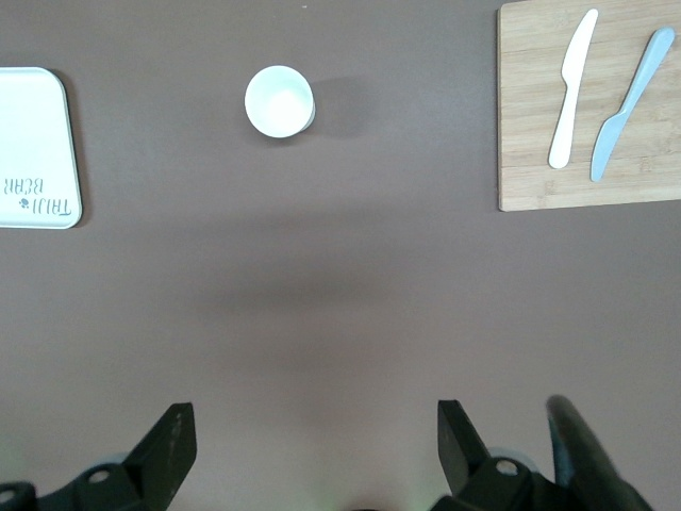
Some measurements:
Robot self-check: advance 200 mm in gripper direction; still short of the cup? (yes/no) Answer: Yes.
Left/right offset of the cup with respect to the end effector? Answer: Probably 61 mm to the left.
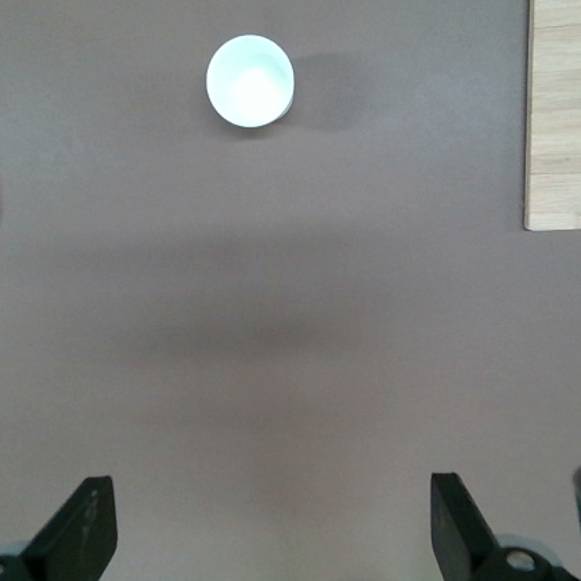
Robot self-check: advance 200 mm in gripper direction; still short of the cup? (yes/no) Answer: Yes.
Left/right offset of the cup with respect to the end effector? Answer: Probably 39 mm to the left.
